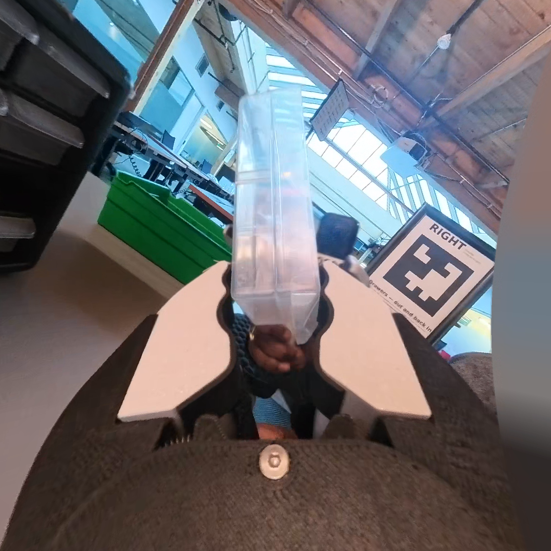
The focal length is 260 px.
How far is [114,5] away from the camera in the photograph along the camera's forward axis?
13.918 ft

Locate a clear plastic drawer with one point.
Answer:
[272, 215]

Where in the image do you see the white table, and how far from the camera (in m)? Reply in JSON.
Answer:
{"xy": [28, 342], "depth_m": 0.204}

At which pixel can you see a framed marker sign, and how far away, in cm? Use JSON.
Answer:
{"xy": [436, 269], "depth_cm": 64.3}

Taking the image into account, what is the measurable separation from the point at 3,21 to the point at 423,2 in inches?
153.29

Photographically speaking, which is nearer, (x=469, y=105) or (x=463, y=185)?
(x=469, y=105)

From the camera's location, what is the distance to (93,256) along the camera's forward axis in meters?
0.37

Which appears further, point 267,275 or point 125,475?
point 267,275

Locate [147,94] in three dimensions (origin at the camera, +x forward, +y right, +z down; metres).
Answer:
(4.093, -1.960, -2.771)

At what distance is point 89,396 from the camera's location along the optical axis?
0.212 ft

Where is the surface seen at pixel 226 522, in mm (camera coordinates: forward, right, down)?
(41, -8, 40)

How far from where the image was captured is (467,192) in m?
4.04

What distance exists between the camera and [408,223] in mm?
674

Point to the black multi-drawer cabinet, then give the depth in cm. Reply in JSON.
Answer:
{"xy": [45, 162], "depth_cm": 22.0}

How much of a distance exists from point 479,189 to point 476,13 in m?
2.31

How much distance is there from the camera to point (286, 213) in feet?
0.40

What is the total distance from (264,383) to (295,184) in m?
0.27

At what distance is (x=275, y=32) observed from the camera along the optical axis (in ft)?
12.40

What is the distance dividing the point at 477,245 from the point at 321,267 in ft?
2.29

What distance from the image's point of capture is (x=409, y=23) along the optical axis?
2882 mm

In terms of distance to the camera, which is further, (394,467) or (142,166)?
(142,166)
